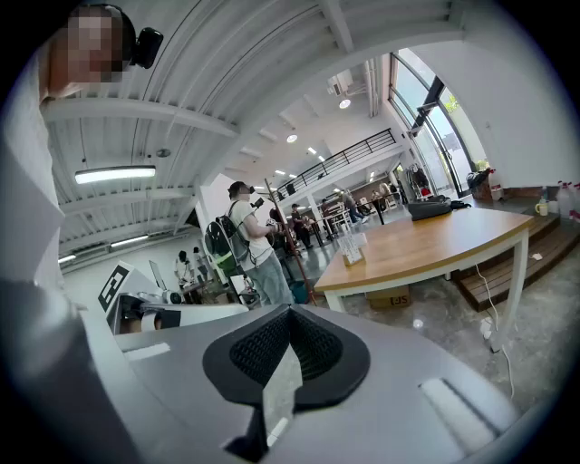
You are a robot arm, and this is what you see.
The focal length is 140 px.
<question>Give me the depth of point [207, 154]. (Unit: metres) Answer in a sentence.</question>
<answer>Relative to the camera, point [207, 154] sits at a depth of 2.02 m.</answer>
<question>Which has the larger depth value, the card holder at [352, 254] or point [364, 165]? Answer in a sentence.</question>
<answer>Between the card holder at [352, 254] and point [364, 165], the more distant from the lens is point [364, 165].</answer>
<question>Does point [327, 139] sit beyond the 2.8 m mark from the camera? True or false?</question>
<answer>true</answer>
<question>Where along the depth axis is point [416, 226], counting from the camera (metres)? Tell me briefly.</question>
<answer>The z-distance from the camera to point [416, 226] is 0.73 m.</answer>
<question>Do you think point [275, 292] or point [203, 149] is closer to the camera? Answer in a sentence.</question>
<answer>Of point [275, 292] and point [203, 149], the camera is closer to point [275, 292].</answer>
